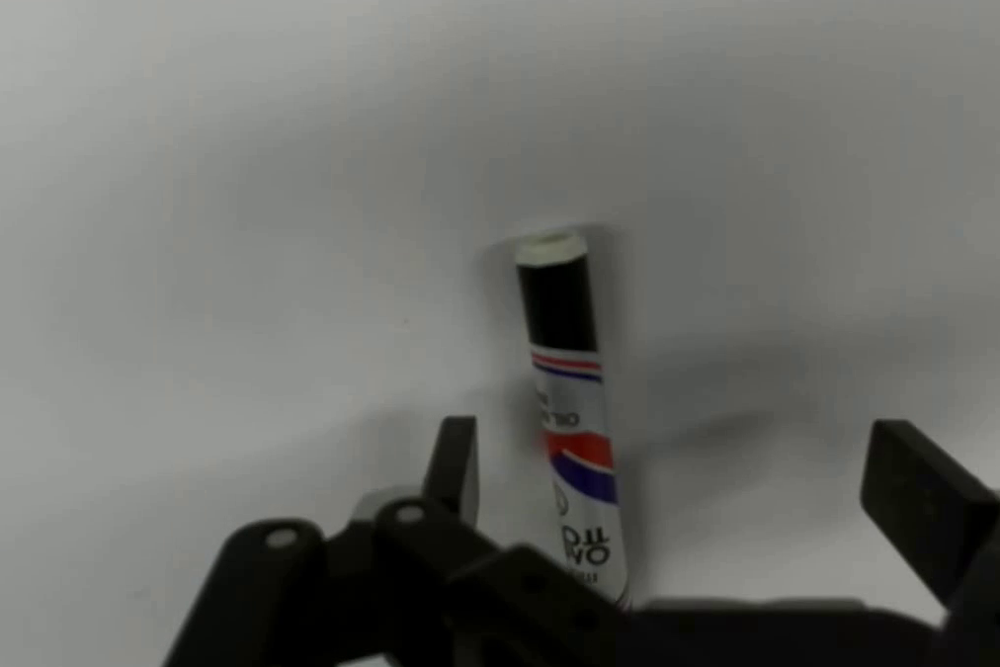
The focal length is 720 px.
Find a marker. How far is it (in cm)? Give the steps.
Location: (551, 255)
Edge pixels: (543, 425), (606, 417)
Apparent size = sqrt((606 - 543)**2 + (425 - 417)**2) = 64 px
True size ~ 1.5 cm
Distance from the camera = focal length * true size / apparent size = 720 * 1.5 / 64 = 16.9 cm
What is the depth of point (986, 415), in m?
0.188
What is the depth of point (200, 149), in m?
0.155
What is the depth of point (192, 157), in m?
0.155
